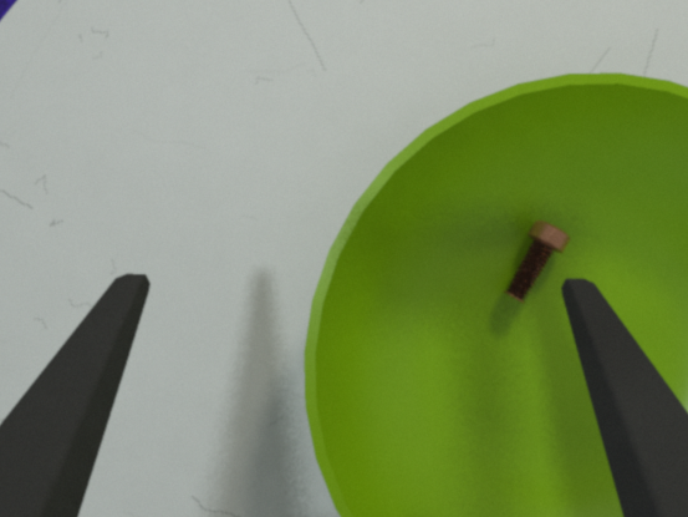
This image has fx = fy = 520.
How far ahead of your fingertips is the bolt, counting only the way the gripper faces?

4 centimetres

Work out how far left or right the bolt is from the claw.

6 centimetres to the right

Is the bowl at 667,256 within a radius of 30 centimetres around the gripper fingertips?

Yes

what depth is point 174,251 at

18 centimetres

Quick one: lateral offset from the jaws to point 174,251?

6 centimetres to the left

